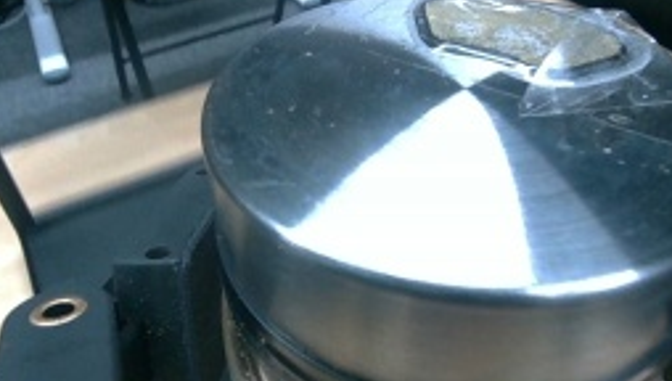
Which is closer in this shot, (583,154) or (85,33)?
(583,154)

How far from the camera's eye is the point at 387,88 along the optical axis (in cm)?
7.0

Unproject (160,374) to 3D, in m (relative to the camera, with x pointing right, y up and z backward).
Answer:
(-0.023, -0.024, -0.079)

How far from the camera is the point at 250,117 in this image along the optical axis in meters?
0.067

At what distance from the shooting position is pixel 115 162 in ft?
1.174

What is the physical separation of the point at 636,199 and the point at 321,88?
0.038 m

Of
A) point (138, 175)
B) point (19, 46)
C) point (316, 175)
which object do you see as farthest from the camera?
point (19, 46)

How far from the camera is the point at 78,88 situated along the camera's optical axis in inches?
58.89

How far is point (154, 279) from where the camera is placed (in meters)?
0.075

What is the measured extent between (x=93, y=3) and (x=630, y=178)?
79.12 inches

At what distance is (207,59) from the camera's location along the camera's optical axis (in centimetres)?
156.8

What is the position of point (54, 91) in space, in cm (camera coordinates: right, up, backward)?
(-71.4, 25.4, -149.1)

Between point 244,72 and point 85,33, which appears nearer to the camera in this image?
point 244,72

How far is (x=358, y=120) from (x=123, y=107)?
1.486m

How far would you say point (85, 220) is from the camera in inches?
12.12

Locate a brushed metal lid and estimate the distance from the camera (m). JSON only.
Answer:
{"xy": [466, 191], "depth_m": 0.057}

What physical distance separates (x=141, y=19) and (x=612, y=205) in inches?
71.72

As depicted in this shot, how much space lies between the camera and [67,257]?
0.291m
